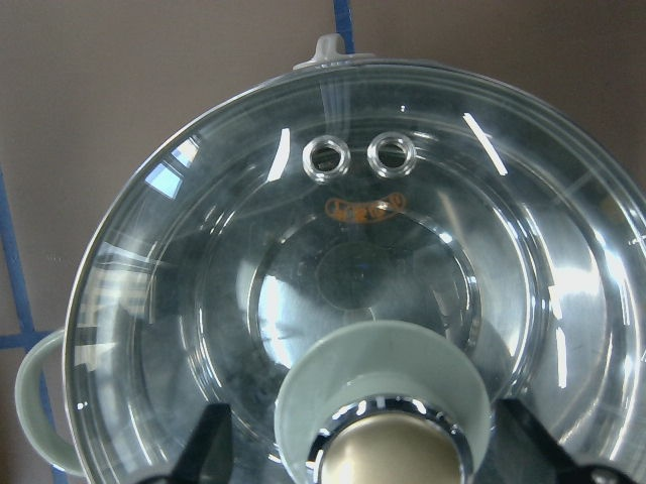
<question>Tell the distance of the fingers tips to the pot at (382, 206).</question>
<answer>My estimate: 12.5 cm.</answer>
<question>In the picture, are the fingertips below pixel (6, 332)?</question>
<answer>Yes.</answer>
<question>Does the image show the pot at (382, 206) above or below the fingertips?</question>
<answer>In the image, the pot at (382, 206) is above the fingertips.</answer>
